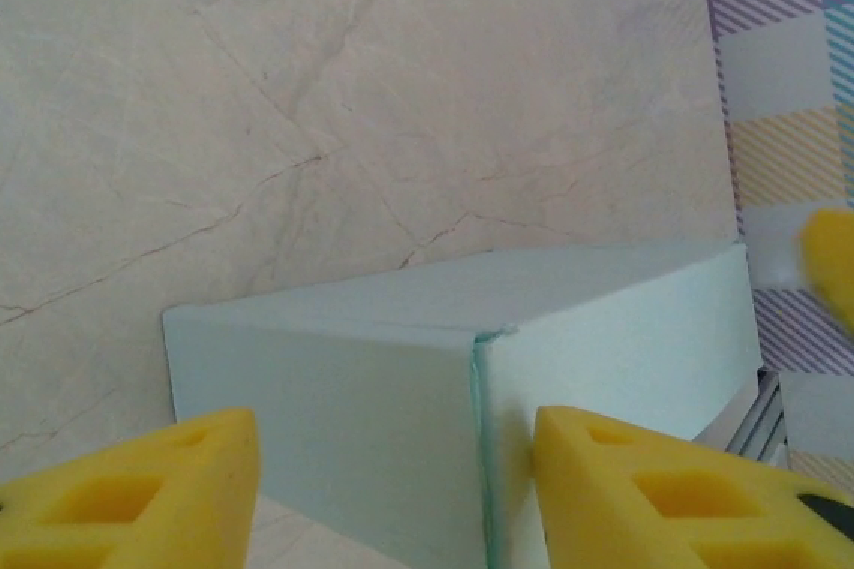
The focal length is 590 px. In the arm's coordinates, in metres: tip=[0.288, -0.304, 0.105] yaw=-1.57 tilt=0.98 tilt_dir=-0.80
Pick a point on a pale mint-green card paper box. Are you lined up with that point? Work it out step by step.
Pale mint-green card paper box: pixel (396, 385)
Going straight down, the gripper lands at: (395, 438)
Gap right in the picture ≈ 0.003 m
Gap up in the picture ≈ 0.007 m
Picture right, in the arm's axes = (cos(yaw), sin(yaw)) = (cos(-1.57), sin(-1.57)) = (0.001, -1.000)
Picture up, in the arm's axes = (-sin(yaw), cos(yaw)) = (1.000, 0.001)
Move = gap right × picture right + gap up × picture up = 0.003 × (0.001, -1.000) + 0.007 × (1.000, 0.001) = (0.007, -0.003) m
Target = tip + move = (0.288, -0.304) + (0.007, -0.003) = (0.295, -0.307) m
Length of the move = √(0.007² + (-0.003)²) = 0.008 m
Lined up (within 0.02 m)? 0.008 < 0.02, so yes
